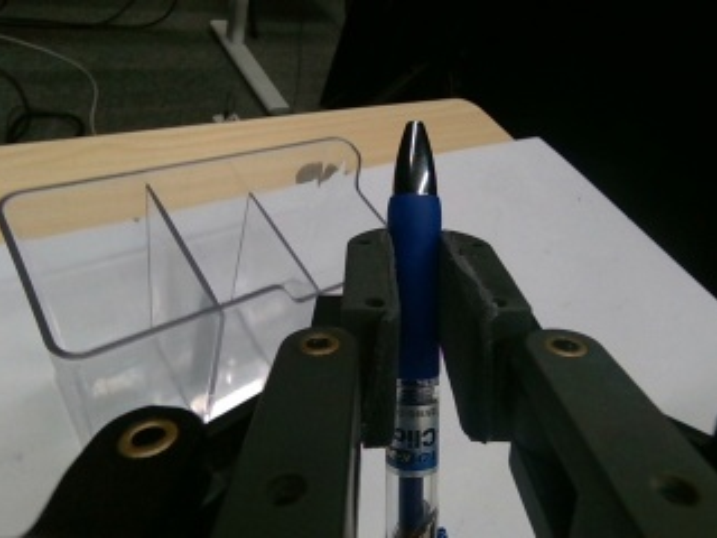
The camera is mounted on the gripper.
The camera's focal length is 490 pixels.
### Point to a blue pen. (Use missing if it's out of view.)
(415, 292)

### From where the camera stands, is point (97, 402) or point (706, 232) closer? Reply in plain English.
Point (97, 402).

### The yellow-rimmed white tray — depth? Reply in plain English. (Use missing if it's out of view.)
missing

